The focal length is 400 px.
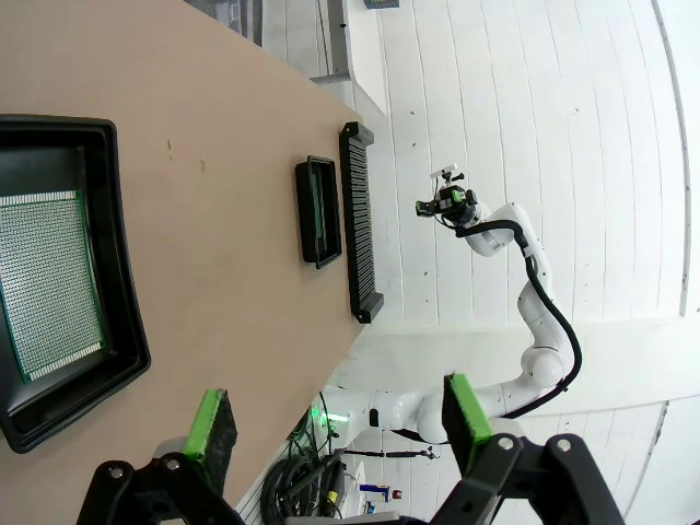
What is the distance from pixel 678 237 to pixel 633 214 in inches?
14.11

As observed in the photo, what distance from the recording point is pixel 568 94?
1.720 metres

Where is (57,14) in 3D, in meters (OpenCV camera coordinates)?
(-0.214, -0.186, 0.188)

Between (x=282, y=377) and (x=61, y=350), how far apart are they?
37.9 cm

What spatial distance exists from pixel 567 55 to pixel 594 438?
2.266 metres

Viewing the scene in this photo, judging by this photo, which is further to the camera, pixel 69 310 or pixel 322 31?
pixel 322 31

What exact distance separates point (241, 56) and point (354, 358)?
6.456 ft

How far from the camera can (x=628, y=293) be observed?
1814 mm

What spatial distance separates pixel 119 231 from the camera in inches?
9.83

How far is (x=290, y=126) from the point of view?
2.007ft

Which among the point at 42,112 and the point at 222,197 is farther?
the point at 222,197

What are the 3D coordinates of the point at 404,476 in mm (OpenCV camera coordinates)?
(360, 1354, 2317)

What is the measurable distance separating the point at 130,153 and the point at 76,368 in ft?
0.583

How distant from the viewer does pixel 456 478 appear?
88.68 inches

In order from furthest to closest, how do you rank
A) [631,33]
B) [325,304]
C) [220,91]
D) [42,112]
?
1. [631,33]
2. [325,304]
3. [220,91]
4. [42,112]

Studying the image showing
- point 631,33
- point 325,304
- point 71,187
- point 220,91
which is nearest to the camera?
point 71,187

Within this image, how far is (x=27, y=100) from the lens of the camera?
0.183 m

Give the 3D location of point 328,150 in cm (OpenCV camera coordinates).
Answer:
(-4.2, -24.4, 79.7)

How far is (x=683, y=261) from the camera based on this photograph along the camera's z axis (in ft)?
5.585

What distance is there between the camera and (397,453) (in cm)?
205.8

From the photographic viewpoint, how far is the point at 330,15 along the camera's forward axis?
1.023m

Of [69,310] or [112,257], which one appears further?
[112,257]

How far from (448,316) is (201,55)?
1.928 metres
